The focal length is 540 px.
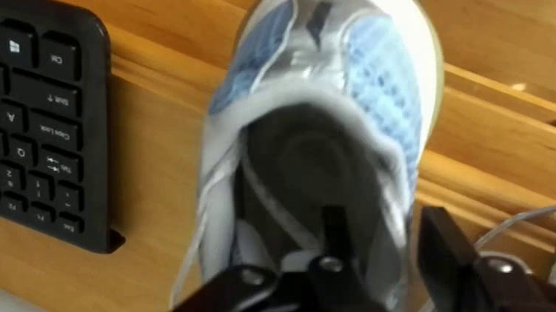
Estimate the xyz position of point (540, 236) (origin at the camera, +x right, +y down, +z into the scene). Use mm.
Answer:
(117, 36, 241)

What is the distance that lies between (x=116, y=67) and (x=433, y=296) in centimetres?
19.3

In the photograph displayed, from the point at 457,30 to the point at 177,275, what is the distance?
0.447 m

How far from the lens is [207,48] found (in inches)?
11.85

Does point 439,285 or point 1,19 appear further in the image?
point 1,19

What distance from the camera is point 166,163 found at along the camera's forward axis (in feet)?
0.941

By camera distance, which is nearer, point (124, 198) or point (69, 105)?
point (69, 105)

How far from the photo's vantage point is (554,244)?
0.785 feet

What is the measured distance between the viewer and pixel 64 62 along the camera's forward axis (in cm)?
25.5

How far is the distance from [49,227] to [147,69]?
11.0cm

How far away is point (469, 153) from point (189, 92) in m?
0.144

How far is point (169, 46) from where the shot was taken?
0.305 m

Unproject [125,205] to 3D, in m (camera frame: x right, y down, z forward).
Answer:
(-0.088, 0.029, 0.313)

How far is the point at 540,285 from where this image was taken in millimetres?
129

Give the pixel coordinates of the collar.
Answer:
(394,194)

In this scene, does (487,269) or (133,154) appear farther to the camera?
(133,154)

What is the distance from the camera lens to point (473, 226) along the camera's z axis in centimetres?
24.6

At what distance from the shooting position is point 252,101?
0.148 meters
